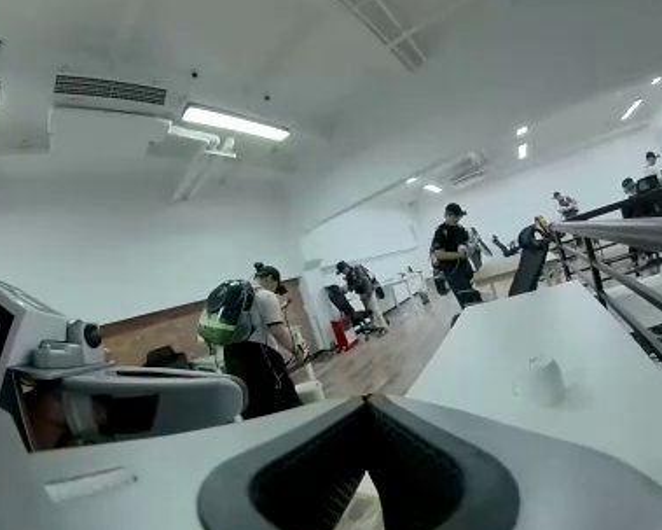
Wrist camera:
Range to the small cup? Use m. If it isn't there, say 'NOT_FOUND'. 0.36
